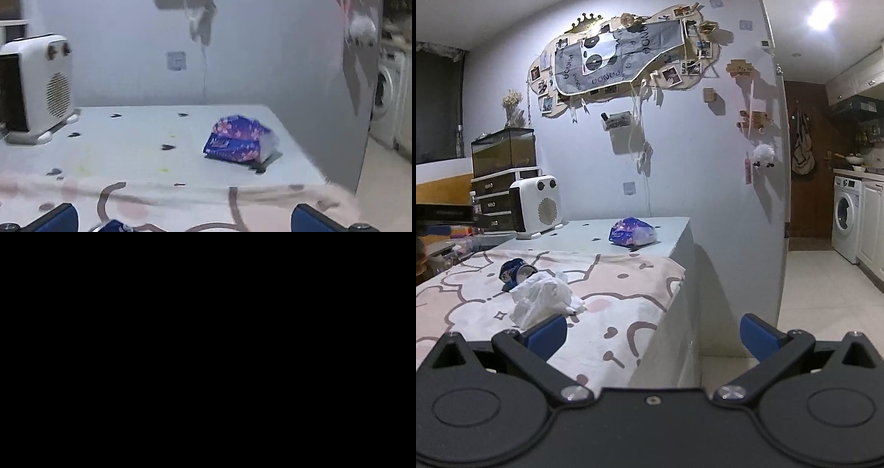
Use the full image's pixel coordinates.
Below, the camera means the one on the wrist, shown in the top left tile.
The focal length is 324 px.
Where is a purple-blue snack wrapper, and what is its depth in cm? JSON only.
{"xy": [235, 142], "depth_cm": 58.9}
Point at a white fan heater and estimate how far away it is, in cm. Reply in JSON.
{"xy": [38, 86], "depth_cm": 67.2}
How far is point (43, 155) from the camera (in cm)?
63.4
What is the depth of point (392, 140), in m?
2.344
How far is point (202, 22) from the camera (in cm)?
91.9
